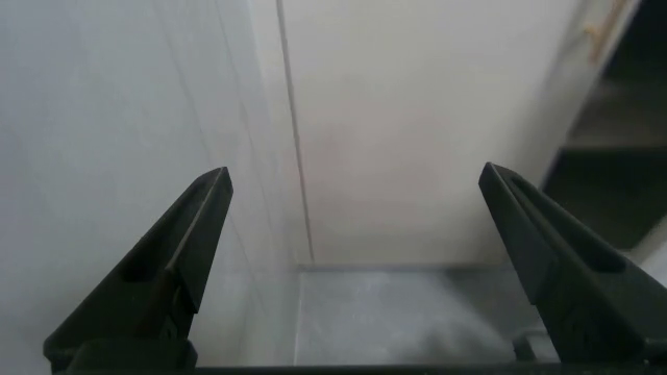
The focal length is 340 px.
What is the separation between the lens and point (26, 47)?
10.7cm

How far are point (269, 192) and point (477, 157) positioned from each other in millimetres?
318

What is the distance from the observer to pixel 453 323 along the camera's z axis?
0.722 meters

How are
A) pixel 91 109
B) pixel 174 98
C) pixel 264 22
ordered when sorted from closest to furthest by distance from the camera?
pixel 91 109 < pixel 174 98 < pixel 264 22

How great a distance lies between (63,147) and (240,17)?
25.1 cm

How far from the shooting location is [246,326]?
0.337 metres

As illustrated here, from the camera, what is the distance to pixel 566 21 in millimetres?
378

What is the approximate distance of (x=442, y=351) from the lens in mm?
682

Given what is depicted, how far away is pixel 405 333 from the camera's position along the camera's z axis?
0.707 m

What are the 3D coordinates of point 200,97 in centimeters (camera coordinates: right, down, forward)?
(-8.7, -6.2, 22.6)

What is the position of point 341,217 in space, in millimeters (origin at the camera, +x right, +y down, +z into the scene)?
(18, 46, 609)

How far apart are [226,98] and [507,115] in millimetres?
379

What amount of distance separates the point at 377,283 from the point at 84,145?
2.376 ft

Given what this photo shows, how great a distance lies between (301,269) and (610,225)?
2.077 feet

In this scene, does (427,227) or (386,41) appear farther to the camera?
(427,227)

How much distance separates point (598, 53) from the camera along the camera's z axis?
1.283 feet

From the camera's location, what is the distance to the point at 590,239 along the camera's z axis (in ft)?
0.277

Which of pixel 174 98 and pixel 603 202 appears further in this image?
pixel 603 202

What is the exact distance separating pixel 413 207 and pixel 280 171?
0.239m

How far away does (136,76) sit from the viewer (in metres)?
0.157

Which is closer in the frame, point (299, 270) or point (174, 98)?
point (174, 98)

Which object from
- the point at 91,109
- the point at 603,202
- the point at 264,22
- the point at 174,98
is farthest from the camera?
the point at 603,202

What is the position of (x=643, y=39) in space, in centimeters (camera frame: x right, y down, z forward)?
(36.7, -17.8, 39.6)
